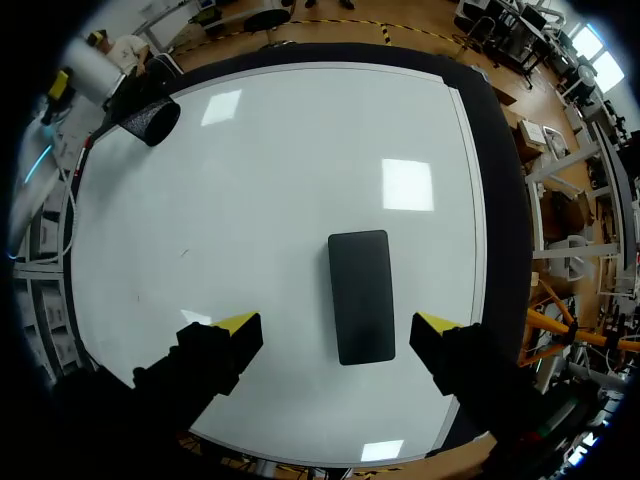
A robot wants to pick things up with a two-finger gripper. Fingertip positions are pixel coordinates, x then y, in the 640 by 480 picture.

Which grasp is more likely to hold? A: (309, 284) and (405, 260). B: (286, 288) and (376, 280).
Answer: A

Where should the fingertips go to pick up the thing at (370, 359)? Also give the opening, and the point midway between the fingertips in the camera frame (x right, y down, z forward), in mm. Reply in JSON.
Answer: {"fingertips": [[321, 299], [396, 290]], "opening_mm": 68, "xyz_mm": [25, 49, 182]}

